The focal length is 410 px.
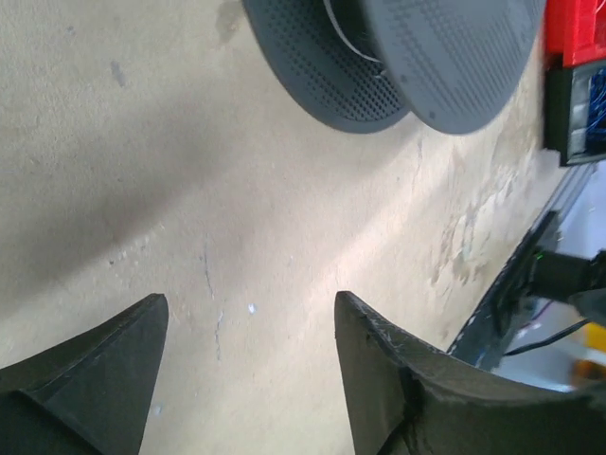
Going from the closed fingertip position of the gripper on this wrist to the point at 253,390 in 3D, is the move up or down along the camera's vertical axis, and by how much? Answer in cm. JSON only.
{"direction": "down", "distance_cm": 7.2}

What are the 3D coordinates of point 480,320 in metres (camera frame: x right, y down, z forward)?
(0.204, 0.108, 0.484)

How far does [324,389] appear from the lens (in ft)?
0.969

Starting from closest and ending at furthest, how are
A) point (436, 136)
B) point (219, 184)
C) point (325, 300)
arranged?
point (219, 184), point (325, 300), point (436, 136)

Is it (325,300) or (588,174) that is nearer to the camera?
(325,300)

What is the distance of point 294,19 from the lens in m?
0.212

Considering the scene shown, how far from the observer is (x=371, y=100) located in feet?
0.879

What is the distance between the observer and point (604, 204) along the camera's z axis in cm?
74.0

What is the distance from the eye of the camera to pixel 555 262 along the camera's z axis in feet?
1.699

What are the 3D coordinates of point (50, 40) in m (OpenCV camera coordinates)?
(-0.090, -0.066, 0.137)

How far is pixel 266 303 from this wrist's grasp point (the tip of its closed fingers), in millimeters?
93

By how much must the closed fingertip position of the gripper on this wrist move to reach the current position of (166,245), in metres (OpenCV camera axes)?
(-0.045, -0.018, 0.038)

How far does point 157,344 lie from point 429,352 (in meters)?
0.085

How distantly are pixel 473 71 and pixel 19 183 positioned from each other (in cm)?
21.6

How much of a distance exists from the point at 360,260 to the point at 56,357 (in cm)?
23.5

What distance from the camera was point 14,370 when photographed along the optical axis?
0.242 feet

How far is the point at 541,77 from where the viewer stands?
18.91 inches

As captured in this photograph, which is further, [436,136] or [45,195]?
[436,136]

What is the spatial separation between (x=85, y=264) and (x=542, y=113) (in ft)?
1.751

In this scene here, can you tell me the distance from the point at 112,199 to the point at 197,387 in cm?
11.1

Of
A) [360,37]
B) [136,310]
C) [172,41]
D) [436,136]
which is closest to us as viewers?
[136,310]

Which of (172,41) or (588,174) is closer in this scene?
(172,41)

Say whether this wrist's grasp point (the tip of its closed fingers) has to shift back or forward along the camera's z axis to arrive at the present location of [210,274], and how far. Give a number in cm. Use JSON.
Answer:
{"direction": "forward", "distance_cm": 5.9}

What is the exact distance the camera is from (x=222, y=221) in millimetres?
205

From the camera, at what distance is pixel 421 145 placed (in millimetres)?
327

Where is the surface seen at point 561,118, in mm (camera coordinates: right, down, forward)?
(301, -128, 497)

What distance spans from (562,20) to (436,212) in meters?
0.265
